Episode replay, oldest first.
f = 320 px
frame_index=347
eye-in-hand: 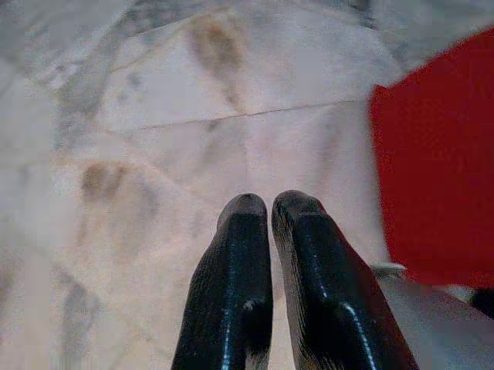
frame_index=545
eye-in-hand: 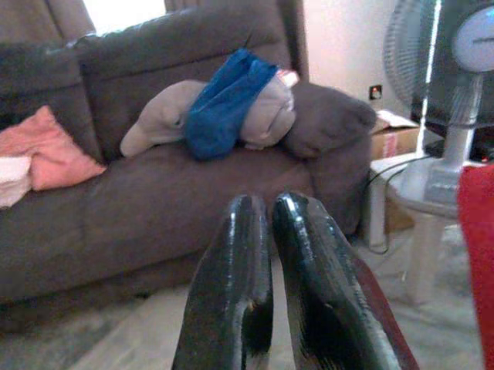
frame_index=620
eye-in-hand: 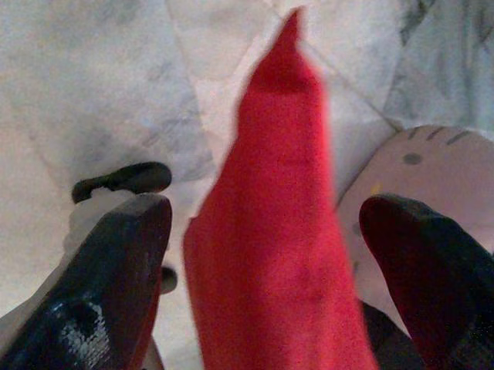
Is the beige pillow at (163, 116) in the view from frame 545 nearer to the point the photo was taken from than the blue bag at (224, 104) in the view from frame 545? no
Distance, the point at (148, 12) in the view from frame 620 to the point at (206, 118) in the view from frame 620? distance from the point at (148, 12) in the view from frame 620 to the point at (206, 118) in the view from frame 620 is roughly 0.211 m
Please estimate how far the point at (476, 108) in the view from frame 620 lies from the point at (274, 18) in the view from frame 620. Between the point at (476, 108) in the view from frame 620 and the point at (274, 18) in the view from frame 620, the distance is 0.654 m.
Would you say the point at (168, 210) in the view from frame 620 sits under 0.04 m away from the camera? no
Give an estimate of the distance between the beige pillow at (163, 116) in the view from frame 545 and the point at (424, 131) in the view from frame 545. A string stretched from the beige pillow at (163, 116) in the view from frame 545 to the point at (424, 131) in the view from frame 545 would measure 0.938 m.
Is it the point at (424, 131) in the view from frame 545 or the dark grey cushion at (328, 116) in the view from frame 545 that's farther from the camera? As for the point at (424, 131) in the view from frame 545 and the dark grey cushion at (328, 116) in the view from frame 545, the farther away is the point at (424, 131) in the view from frame 545.
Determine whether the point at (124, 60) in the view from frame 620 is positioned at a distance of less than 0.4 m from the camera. no
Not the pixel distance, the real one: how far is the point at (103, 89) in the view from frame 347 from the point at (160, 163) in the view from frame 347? From the point at (103, 89) in the view from frame 347 to the point at (160, 163) in the view from frame 347 it is 0.262 m.
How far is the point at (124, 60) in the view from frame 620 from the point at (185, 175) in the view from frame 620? distance from the point at (124, 60) in the view from frame 620 to the point at (185, 175) in the view from frame 620 is roughly 0.244 m
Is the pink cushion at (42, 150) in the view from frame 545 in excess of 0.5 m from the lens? yes
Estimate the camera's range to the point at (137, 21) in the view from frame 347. Along the camera's viewing axis, the point at (137, 21) in the view from frame 347 is 0.773 m out.
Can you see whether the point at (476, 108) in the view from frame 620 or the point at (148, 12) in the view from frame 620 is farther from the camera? Between the point at (476, 108) in the view from frame 620 and the point at (148, 12) in the view from frame 620, the object deeper in the scene is the point at (476, 108) in the view from frame 620.
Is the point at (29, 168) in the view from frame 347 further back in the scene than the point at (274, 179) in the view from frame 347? yes
